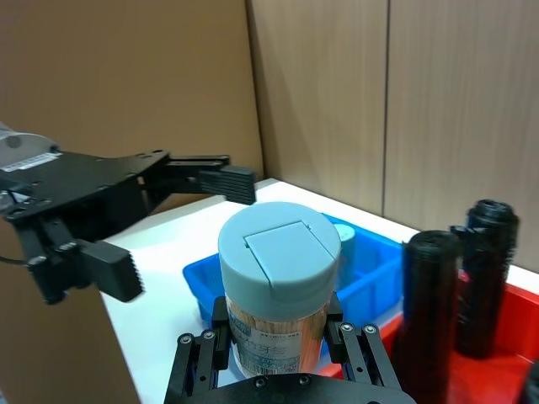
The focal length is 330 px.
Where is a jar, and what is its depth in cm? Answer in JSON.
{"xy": [280, 247], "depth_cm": 12.1}
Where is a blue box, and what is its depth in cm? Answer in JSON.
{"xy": [375, 290], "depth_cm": 38.3}
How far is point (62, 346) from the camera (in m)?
0.709
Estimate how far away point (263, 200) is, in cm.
79.4
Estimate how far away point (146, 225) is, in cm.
73.1
